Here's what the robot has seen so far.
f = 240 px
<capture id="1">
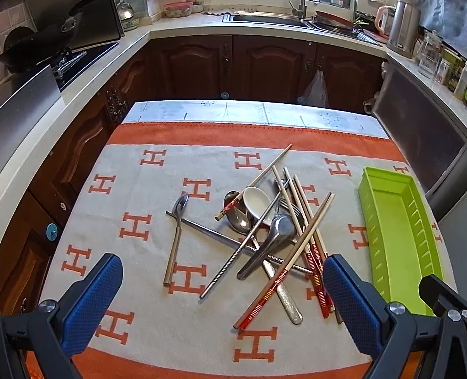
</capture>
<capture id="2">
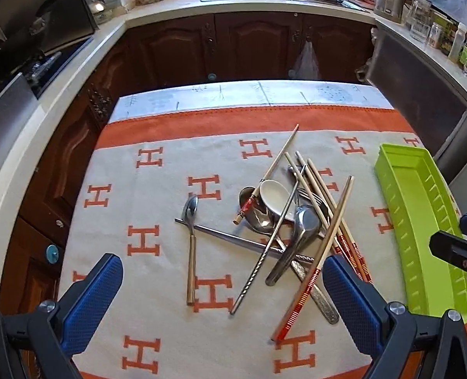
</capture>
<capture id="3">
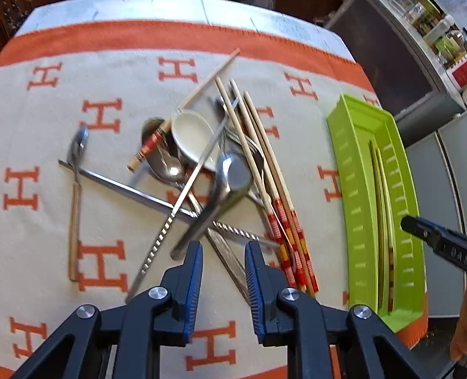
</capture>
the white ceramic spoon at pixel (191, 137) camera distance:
216 mm.
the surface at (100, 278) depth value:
170 mm.
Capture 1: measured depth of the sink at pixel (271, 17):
1050 mm.
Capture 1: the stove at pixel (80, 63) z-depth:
567 mm.
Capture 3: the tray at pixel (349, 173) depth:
262 mm.
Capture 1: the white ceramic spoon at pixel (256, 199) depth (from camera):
347 mm.
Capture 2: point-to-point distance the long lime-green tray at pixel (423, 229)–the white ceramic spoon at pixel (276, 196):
254 mm.
